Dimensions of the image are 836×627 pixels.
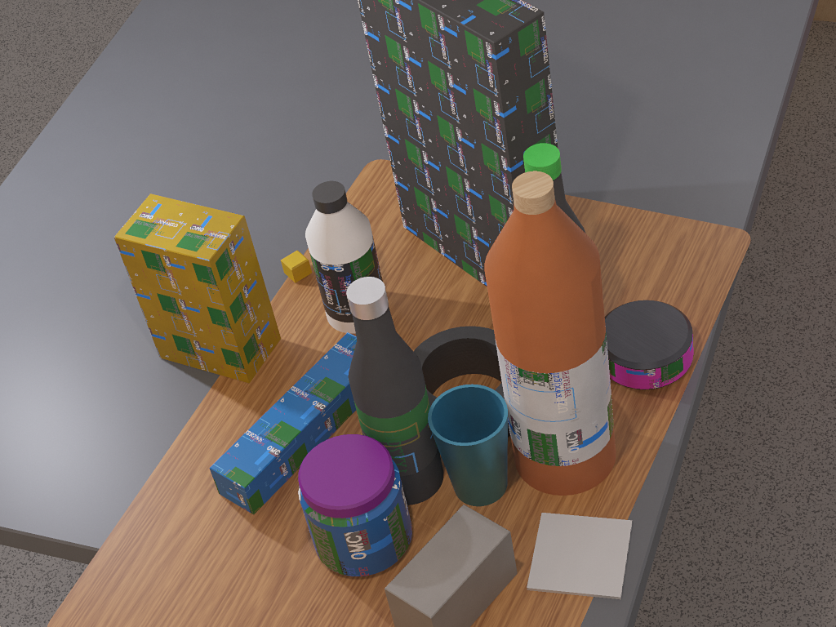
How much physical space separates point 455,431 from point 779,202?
128.3cm

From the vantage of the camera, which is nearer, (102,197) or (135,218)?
(135,218)

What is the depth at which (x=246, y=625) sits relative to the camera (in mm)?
1284

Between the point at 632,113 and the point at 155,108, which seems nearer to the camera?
the point at 632,113

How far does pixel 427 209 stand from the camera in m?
1.53

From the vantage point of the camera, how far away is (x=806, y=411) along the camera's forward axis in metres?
2.17

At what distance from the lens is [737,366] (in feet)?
7.36

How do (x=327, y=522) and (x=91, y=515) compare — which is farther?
(x=91, y=515)

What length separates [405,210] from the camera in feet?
5.14

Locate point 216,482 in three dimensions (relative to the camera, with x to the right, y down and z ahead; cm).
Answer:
(-17.5, 14.8, 137.0)

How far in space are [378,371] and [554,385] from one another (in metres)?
0.14

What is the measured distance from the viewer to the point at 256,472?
134.7 centimetres

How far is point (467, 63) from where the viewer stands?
4.291ft

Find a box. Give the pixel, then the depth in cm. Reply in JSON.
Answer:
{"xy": [454, 574], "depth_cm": 121.8}

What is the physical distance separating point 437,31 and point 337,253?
0.753ft

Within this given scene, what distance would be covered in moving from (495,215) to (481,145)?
7.9 cm

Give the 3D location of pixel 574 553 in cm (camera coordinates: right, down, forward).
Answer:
(12.8, 19.6, 128.4)

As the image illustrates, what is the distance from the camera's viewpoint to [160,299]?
143.9 centimetres
